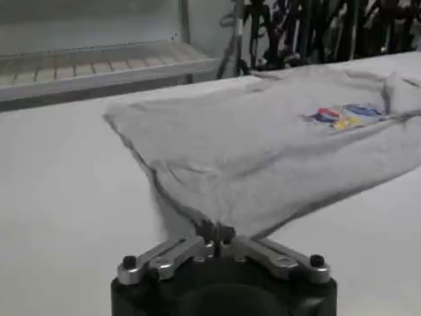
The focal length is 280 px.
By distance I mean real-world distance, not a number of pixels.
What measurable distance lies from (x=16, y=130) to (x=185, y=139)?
0.269 metres

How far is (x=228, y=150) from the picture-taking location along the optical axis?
376 mm

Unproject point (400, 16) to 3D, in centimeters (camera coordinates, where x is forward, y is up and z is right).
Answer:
(139.4, 67.2, 90.6)

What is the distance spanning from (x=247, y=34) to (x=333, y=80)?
0.685 metres

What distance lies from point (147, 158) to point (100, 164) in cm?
6.0

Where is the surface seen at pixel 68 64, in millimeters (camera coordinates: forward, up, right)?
(972, 327, -502)

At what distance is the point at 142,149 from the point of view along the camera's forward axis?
378 mm

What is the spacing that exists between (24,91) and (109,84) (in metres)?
0.243

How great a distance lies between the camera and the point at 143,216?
27.5cm

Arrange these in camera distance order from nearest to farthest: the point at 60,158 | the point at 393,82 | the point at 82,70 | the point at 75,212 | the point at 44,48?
the point at 75,212 → the point at 60,158 → the point at 393,82 → the point at 82,70 → the point at 44,48

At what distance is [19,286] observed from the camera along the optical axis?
20.9 centimetres

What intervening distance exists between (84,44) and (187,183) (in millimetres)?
1072

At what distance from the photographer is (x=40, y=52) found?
1080 millimetres

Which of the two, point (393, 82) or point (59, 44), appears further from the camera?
point (59, 44)

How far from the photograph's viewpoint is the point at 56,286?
0.210 meters

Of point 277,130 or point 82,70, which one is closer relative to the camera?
point 277,130

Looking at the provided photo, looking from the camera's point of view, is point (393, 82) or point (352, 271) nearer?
point (352, 271)

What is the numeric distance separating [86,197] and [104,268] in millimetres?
98

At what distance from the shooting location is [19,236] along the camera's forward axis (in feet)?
0.820

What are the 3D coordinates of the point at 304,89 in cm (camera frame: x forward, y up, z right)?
(57.3, 13.6, 18.7)

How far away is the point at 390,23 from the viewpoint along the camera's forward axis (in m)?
1.438

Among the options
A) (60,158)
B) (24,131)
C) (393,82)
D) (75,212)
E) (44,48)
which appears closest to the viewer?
(75,212)

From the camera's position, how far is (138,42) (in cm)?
122.2
